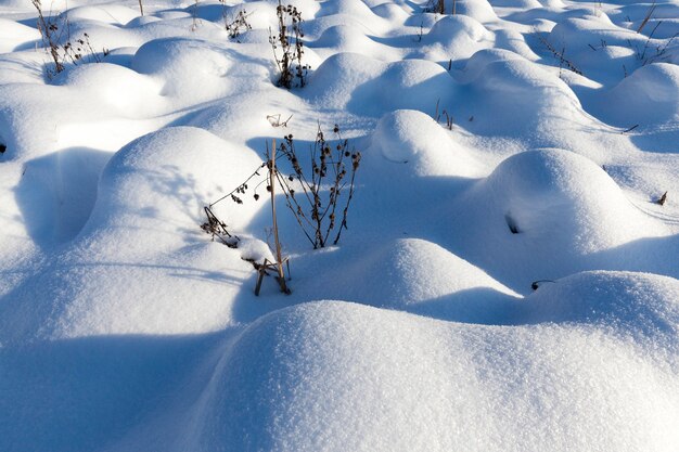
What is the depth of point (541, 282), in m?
1.862
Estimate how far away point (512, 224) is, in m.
2.111
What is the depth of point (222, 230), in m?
2.092
